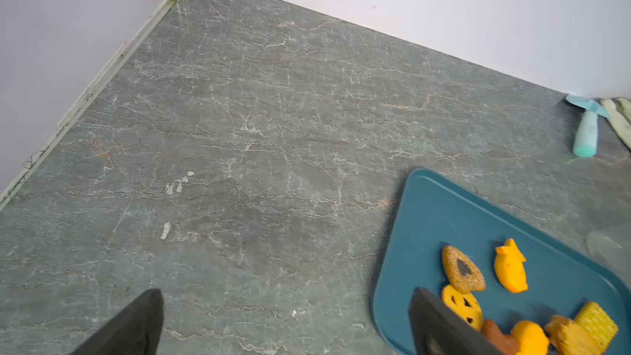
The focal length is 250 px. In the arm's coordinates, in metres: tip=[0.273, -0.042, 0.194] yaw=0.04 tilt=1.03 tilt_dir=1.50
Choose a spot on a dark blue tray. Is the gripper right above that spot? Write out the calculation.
Dark blue tray: pixel (443, 214)
Where the gripper would land: (248, 318)
Error right in the image ≈ 0.249 m
Error up in the image ≈ 0.110 m
Image right, in the arm's axes = (cos(yaw), sin(yaw)) = (cos(0.04), sin(0.04)) = (0.999, 0.040)
Image up, in the arm's axes = (-sin(yaw), cos(yaw)) = (-0.040, 0.999)
Move = error right × image right + error up × image up = 0.249 × (0.999, 0.040) + 0.110 × (-0.040, 0.999) = (0.244, 0.120) m
New position = tip + move = (0.273, -0.042) + (0.244, 0.120) = (0.517, 0.078) m
Distance to move = √(0.244² + 0.120²) = 0.272 m
Lined up (within 0.02 m)? 0.272 ≥ 0.02, so no
